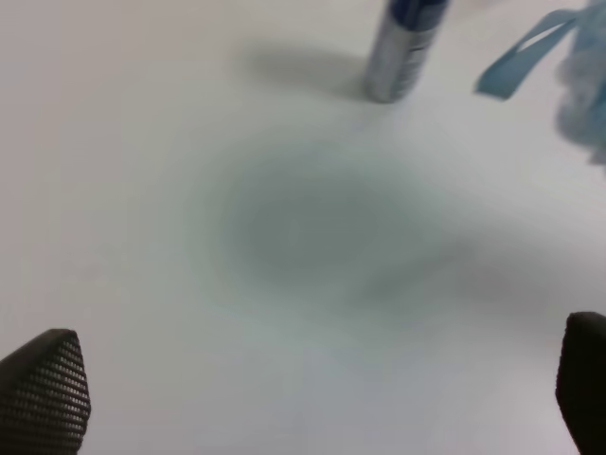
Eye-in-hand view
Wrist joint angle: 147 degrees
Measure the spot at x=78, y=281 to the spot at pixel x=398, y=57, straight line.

32.1 centimeters

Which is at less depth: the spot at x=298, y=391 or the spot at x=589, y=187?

the spot at x=298, y=391

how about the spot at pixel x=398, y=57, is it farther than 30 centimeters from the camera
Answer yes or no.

yes

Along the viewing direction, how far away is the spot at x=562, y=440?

45.6 centimeters

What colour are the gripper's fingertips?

The gripper's fingertips are black.

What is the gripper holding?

The gripper isn't holding anything.

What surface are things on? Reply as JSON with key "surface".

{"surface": "plain white or pale grey surface"}

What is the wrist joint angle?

147 degrees

